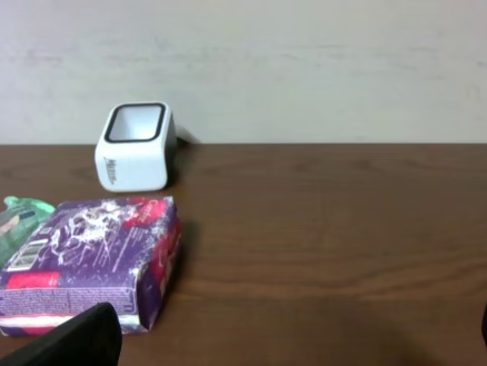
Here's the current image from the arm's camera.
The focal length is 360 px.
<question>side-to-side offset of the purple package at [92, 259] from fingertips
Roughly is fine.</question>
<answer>I'd say 16 cm left.</answer>
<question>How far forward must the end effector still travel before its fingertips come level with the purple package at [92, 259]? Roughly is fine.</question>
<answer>16 cm forward.</answer>
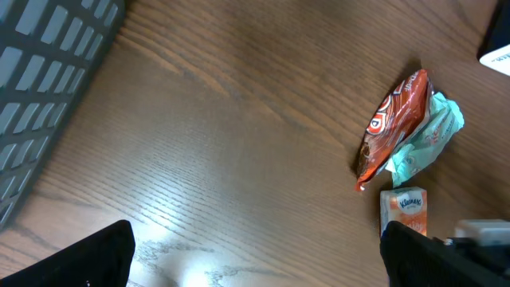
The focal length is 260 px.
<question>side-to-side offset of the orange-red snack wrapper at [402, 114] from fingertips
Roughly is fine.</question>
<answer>I'd say 18 cm right.</answer>
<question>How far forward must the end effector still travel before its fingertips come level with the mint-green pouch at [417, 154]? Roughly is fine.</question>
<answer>20 cm forward.</answer>
